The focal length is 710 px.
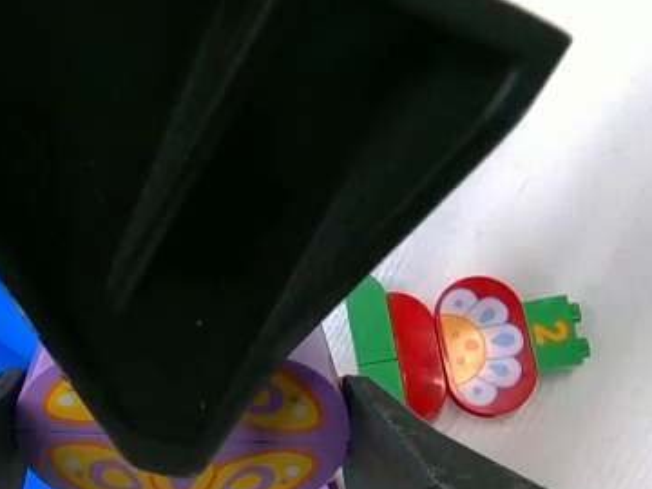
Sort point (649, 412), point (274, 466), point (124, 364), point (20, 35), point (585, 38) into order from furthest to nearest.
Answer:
point (585, 38)
point (649, 412)
point (274, 466)
point (124, 364)
point (20, 35)

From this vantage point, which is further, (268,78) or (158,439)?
(158,439)

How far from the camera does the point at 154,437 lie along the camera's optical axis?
9.4 centimetres

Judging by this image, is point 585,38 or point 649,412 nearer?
point 649,412

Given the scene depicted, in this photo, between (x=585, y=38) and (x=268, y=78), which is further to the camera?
(x=585, y=38)

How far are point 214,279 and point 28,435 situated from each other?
0.066 m

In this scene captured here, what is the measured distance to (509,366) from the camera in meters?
0.327

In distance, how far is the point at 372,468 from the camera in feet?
0.384

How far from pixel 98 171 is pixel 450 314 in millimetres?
279

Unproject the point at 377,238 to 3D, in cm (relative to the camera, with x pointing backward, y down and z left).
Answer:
(-8.0, -0.1, -0.5)

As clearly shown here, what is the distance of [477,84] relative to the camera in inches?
2.75

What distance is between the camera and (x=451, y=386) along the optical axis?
32.9 centimetres

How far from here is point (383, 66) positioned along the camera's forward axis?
73 mm

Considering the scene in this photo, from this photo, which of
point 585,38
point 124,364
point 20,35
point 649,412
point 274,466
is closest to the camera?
point 20,35

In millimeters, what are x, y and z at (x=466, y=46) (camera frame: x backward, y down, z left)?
(-68, -18, -12)

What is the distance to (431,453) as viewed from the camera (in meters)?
0.100

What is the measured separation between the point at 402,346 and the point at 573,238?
0.338 feet

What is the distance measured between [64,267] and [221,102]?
0.027 m

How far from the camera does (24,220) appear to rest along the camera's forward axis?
0.073 meters

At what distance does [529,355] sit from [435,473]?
0.816ft

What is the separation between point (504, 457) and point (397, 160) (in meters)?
0.303

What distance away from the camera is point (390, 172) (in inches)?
3.03

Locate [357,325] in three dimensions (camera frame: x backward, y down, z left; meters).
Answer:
(-0.343, 0.039, -0.014)
